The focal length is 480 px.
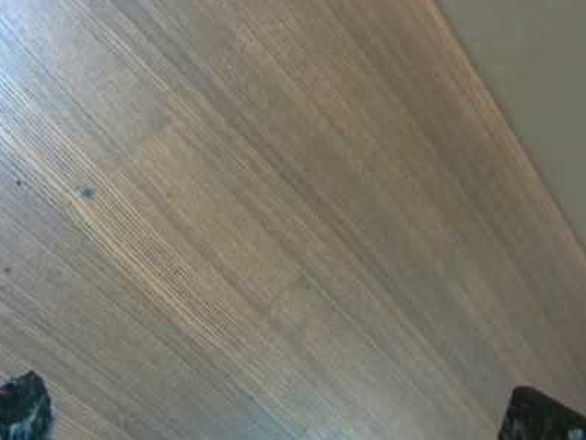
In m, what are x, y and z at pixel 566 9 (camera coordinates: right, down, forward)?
(0.225, -0.173, 0.399)

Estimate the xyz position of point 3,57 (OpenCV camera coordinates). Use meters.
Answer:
(-0.192, -0.107, 0.313)

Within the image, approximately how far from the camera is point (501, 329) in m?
0.51

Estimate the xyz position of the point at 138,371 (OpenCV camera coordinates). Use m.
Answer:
(-0.115, 0.113, 0.347)

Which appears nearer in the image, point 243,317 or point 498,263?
point 243,317

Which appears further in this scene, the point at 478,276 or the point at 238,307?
the point at 478,276

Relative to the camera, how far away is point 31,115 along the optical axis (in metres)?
0.32

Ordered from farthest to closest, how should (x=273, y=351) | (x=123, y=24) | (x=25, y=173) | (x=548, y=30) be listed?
(x=548, y=30) → (x=273, y=351) → (x=123, y=24) → (x=25, y=173)

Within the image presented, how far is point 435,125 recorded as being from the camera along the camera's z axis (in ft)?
1.55

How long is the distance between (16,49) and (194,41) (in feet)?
0.40

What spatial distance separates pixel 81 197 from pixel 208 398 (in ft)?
0.59

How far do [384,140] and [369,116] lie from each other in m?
0.03

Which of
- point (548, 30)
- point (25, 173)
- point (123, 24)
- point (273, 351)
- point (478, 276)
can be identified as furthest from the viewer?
point (478, 276)

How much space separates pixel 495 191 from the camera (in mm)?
509

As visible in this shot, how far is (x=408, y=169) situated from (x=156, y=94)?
0.24 meters

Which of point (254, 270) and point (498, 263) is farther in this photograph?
point (498, 263)

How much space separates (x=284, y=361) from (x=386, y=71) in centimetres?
27.9

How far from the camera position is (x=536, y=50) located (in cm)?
44.1

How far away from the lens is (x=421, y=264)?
0.46 meters

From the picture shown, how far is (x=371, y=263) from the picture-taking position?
43.9 centimetres

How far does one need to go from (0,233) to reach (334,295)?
10.35 inches

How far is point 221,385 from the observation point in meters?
0.38

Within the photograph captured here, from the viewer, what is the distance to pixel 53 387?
32.2 cm
